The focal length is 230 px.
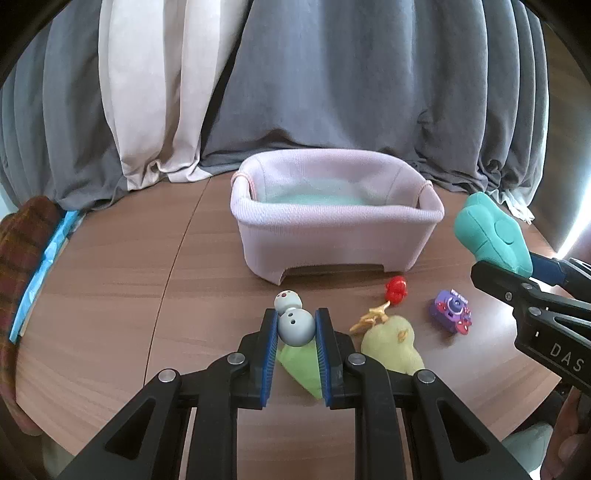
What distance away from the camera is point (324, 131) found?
474 millimetres

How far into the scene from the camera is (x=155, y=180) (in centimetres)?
46.6

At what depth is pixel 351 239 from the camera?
0.222 m

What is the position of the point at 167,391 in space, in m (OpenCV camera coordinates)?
(-0.040, 0.042, 0.053)

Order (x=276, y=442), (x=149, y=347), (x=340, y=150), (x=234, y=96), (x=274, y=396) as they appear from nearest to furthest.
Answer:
(x=276, y=442), (x=274, y=396), (x=149, y=347), (x=340, y=150), (x=234, y=96)

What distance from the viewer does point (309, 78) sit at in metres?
0.369

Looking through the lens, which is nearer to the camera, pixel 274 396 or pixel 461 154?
pixel 274 396

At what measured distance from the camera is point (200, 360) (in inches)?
8.09

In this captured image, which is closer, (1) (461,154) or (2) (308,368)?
(2) (308,368)

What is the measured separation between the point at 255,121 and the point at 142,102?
23.6 cm

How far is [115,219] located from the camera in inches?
15.12

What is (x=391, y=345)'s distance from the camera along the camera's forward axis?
0.566ft

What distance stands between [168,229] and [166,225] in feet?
0.043

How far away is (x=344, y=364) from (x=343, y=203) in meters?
0.293

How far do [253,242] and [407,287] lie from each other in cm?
20.2

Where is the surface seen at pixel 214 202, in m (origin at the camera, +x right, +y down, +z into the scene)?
(-0.154, -0.101, 0.405)

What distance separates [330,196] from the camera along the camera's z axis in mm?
331
